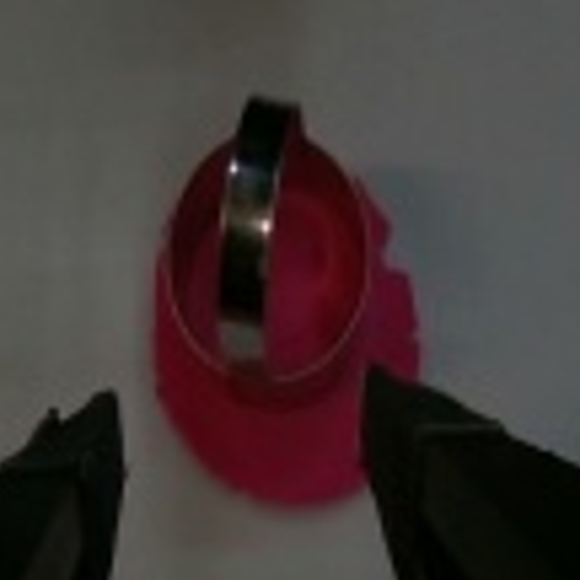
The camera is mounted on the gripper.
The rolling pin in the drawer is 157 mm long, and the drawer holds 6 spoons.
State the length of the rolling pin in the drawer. 157 mm
How far apart, point to point, are the surface at (147, 24) and the point at (56, 72)? A rough figure will do. Don't use digits. four centimetres
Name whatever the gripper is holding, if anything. It isn't holding anything.
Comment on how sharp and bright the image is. The image is dim and quite blurry.
Can you tell how much farther the camera is from the surface at (88, 67) than from the surface at (319, 206)? A rough figure will do. Don't use digits. five centimetres
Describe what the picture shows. A shiny metal ring cutter with an arched handle rests on a flat pink dough-like piece on a pale surface, with two dark gripper fingers in front.
Which is farther away in this picture, the metal cutter at (255, 222) or the point at (56, 72)? the point at (56, 72)
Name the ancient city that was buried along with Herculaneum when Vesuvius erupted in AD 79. Pompeii was buried along with Herculaneum in that eruption.
